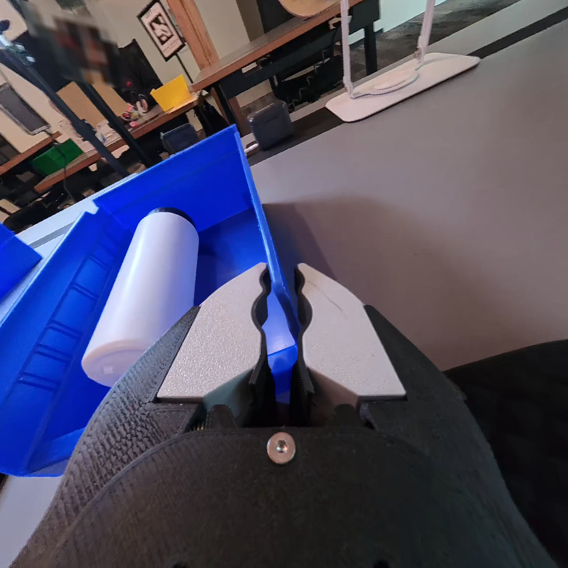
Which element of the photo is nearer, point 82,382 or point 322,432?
point 322,432

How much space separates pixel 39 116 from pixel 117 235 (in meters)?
2.813

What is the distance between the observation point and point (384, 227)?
24.0cm

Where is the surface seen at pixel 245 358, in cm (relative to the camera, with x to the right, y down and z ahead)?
(-1.2, 2.3, 7.3)

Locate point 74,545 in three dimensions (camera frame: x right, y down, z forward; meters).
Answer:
(-0.033, 0.042, 0.038)

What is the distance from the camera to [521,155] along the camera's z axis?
233 millimetres

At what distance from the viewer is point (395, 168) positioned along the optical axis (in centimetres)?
29.3

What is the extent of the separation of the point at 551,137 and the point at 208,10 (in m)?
6.516

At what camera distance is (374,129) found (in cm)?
37.3

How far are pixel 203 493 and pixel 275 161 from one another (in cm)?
47.1

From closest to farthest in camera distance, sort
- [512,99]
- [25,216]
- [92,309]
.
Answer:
[92,309], [512,99], [25,216]

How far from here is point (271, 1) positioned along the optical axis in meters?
1.684

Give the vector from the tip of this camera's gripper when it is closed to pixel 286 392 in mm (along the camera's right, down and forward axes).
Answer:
(3, 85, 23)

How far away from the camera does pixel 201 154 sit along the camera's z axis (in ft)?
0.980

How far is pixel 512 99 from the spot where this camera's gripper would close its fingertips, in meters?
0.386

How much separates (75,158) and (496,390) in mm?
2382

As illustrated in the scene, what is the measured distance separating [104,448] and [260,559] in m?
0.040

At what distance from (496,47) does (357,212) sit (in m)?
0.436

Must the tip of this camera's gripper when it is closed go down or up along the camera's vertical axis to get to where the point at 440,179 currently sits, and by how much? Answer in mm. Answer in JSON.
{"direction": "up", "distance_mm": 101}

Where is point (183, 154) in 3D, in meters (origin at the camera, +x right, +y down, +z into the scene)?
(-0.124, -0.160, 0.295)

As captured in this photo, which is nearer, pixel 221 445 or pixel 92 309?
pixel 221 445

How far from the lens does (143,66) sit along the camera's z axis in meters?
1.979

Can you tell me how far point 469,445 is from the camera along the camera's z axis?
2.09 inches

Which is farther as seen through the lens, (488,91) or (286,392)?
(488,91)

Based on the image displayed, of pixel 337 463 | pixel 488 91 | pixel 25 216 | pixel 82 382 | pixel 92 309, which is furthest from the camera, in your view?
pixel 25 216

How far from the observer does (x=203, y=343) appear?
0.258 ft

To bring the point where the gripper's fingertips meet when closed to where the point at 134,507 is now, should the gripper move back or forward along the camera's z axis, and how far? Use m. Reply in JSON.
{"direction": "back", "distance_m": 0.102}
